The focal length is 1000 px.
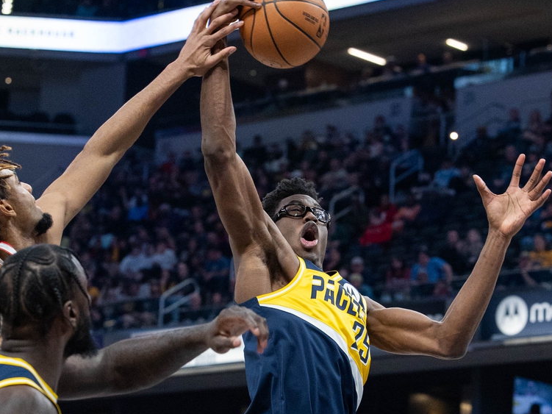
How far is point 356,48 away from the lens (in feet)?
78.9

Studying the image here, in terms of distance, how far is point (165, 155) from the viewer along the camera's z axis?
77.5ft

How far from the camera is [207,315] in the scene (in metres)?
14.7

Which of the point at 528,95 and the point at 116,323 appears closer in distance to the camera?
the point at 116,323

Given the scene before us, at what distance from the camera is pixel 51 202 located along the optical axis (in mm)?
4176

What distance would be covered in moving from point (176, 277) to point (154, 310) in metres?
1.55

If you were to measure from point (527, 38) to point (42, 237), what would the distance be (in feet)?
67.6

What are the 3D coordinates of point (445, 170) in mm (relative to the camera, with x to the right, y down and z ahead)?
(2889, -615, 17142)

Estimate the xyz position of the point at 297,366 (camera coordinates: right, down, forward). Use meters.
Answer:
(0.09, 0.64, 3.99)

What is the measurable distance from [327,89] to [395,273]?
27.7 ft

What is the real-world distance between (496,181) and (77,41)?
1267 cm

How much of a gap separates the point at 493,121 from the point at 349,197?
11.7 feet

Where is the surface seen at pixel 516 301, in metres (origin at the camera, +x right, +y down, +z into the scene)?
(3.14, 1.24, 13.07)

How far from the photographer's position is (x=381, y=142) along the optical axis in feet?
62.8

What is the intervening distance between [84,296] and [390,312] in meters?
2.22

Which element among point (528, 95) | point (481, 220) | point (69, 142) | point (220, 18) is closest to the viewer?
point (220, 18)

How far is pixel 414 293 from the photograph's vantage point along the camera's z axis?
13488 millimetres

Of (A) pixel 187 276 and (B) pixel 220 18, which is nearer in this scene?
(B) pixel 220 18

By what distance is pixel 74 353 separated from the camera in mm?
2776

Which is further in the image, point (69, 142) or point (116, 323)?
point (69, 142)

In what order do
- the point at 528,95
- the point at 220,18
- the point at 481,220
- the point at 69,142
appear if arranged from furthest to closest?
1. the point at 69,142
2. the point at 528,95
3. the point at 481,220
4. the point at 220,18

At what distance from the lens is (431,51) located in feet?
78.6

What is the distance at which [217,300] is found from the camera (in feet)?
49.5
